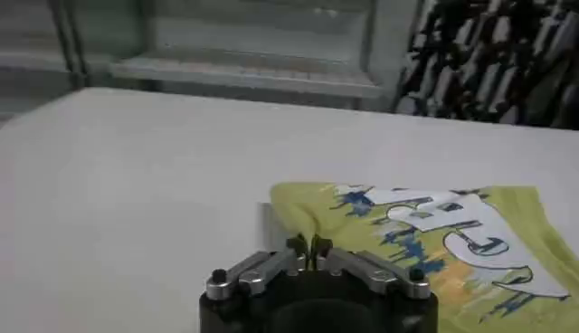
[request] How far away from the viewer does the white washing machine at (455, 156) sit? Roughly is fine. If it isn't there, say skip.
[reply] skip
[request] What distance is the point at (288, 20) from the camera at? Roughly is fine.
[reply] 1.23 metres, roughly.
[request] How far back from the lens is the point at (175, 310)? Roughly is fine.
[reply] Around 0.19 metres.
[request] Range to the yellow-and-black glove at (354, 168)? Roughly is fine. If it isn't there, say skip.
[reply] skip
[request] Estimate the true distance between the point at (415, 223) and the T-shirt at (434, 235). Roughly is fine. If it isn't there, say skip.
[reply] Somewhere around 0.02 metres.
